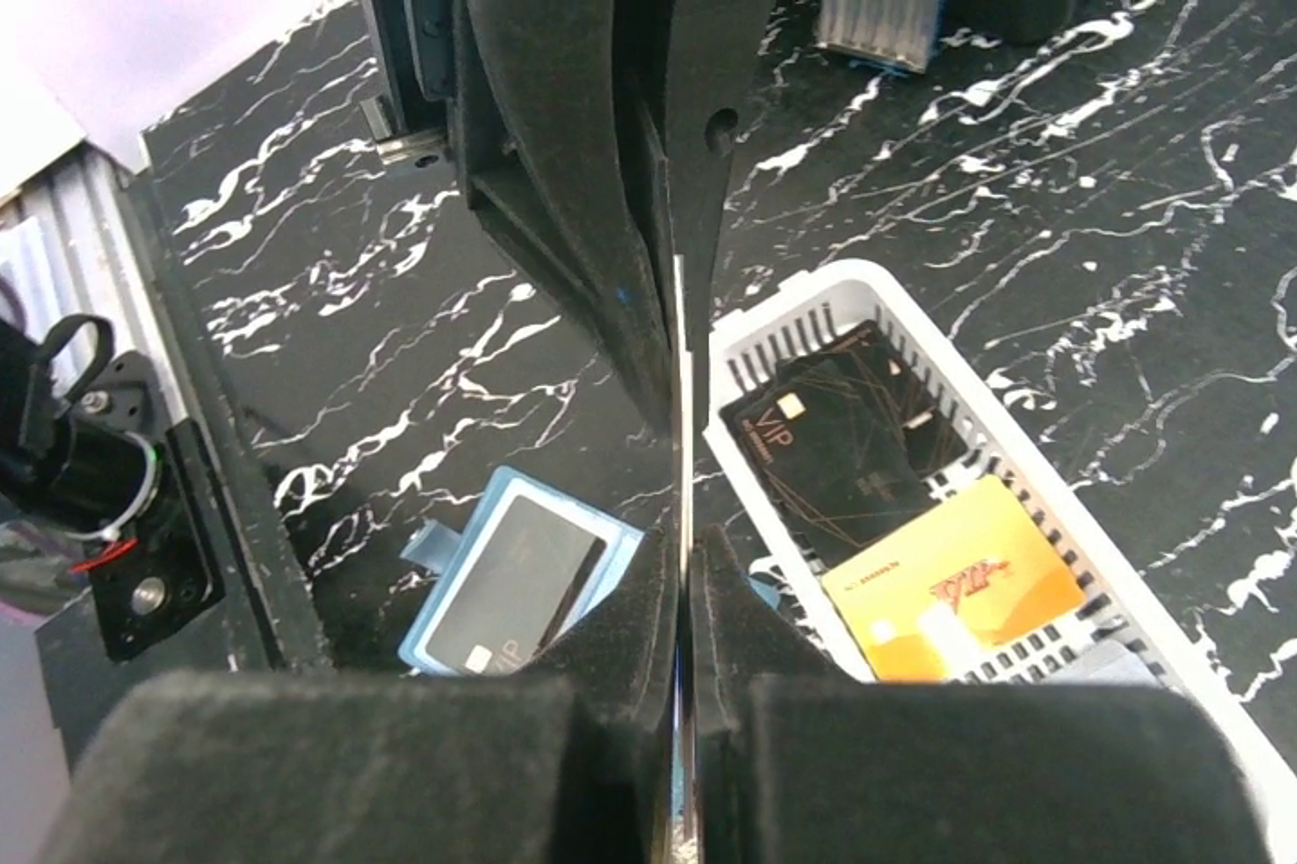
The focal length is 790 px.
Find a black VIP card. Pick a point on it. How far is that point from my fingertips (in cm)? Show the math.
Where the fingertips would meet: pixel (685, 541), depth ~ 14.9 cm
Black VIP card: pixel (819, 437), depth ~ 35.5 cm
Forward = object depth - fingertip depth = 35.5 - 14.9 = 20.6 cm
Right of the fingertips ~ 5.8 cm
Down from the fingertips ~ -2.1 cm
Total distance = sqrt(forward**2 + right**2 + down**2) = sqrt(20.6**2 + 5.8**2 + (-2.1)**2) = 21.5 cm
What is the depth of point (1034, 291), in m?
0.37
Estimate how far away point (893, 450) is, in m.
0.34
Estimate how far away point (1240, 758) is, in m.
0.25
